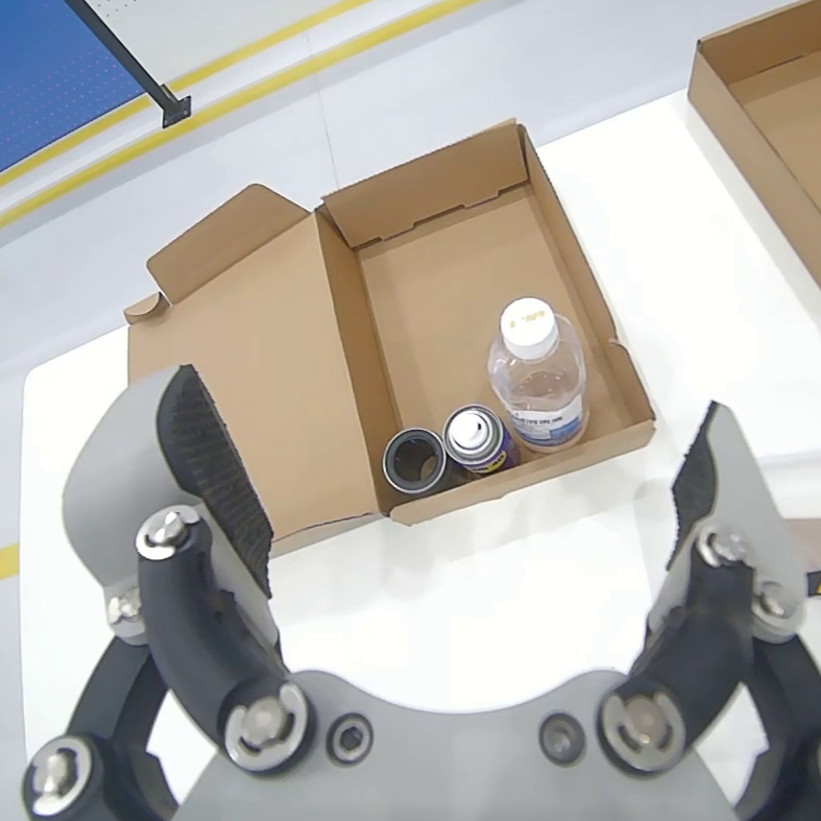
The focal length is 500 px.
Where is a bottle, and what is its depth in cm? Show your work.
Location: (538, 372)
Edge pixels: (489, 377), (585, 372)
Span in the image = √((585 − 489)² + (377 − 372)²) = 96 px
Real span ≈ 5.9 cm
Depth = focal length × real span / span in the image = 500 × 5.9 / 96 = 30.7 cm
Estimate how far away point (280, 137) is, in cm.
186.1
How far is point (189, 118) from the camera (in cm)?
204.9
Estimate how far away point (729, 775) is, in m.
0.33
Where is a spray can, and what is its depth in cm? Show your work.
Location: (479, 441)
Edge pixels: (454, 459), (503, 425)
Span in the image = √((503 − 454)² + (459 − 425)²) = 60 px
Real span ≈ 4.1 cm
Depth = focal length × real span / span in the image = 500 × 4.1 / 60 = 34.2 cm
